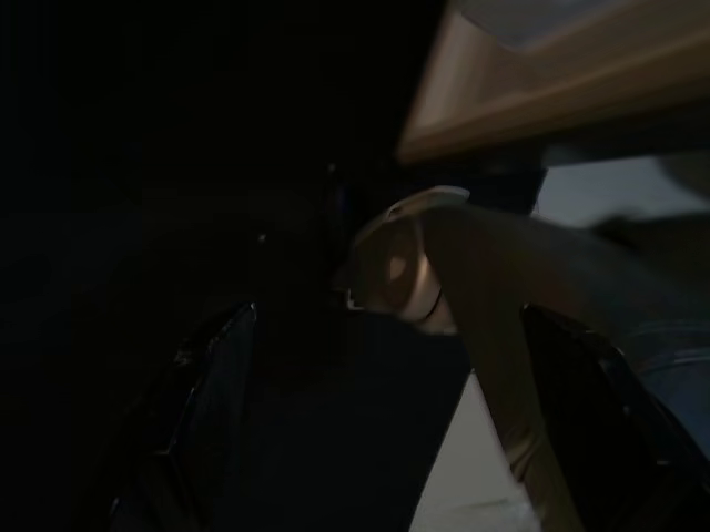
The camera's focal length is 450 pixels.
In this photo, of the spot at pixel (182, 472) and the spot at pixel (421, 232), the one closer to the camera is the spot at pixel (182, 472).
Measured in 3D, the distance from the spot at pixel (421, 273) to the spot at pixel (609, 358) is 23.8 cm.
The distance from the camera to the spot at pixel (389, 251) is 36.8 cm.
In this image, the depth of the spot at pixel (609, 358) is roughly 8.2 cm.
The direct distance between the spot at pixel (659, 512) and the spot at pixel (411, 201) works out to 30.1 cm.
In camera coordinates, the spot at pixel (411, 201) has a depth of 35.6 cm.
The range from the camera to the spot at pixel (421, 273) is 32.0 cm.
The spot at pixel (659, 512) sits 6.8 cm from the camera.
